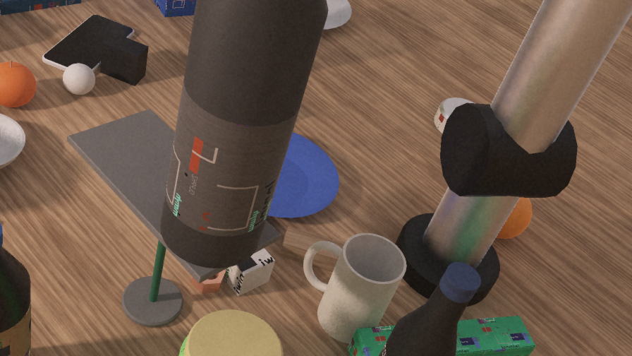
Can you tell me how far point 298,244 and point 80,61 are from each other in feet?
1.449

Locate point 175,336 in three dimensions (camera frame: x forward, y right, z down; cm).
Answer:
(75.9, -14.7, 16.6)

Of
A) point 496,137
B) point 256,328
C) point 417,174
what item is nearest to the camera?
point 256,328

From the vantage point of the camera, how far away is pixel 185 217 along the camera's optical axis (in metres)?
0.575

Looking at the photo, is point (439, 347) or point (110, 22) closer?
point (439, 347)

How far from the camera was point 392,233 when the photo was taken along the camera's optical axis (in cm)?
95.8

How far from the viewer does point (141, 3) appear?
3.980ft

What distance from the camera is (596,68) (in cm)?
70.4

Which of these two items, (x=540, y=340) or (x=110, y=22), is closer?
(x=540, y=340)

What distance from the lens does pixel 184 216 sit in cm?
57.5

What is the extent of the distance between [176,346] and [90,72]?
427mm

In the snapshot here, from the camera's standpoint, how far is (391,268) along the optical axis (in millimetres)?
800

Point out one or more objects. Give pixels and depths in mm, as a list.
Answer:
- mug [352, 290]: 756 mm
- block [300, 244]: 868 mm
- ball [78, 78]: 973 mm

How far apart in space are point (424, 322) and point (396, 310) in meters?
0.236

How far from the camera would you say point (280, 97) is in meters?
0.497

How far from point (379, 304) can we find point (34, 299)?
1.177ft

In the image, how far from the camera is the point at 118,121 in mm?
710

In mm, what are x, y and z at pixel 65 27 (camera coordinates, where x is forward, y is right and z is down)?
(1111, -383, -231)
